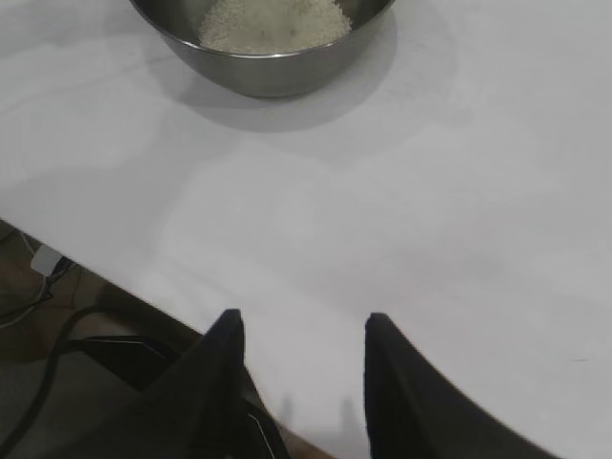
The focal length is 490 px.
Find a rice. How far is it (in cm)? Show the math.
Location: (236, 26)
Edge pixels: (200, 27), (350, 27)
Apparent size = 350 - 200 = 150 px
True size ≈ 10.7 cm
Depth = focal length × true size / apparent size = 490 × 10.7 / 150 = 35.0 cm
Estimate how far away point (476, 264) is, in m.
0.286
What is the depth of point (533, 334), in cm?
26.9
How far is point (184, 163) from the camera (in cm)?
31.4
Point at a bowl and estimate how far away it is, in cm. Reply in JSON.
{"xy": [290, 74], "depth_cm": 28.3}
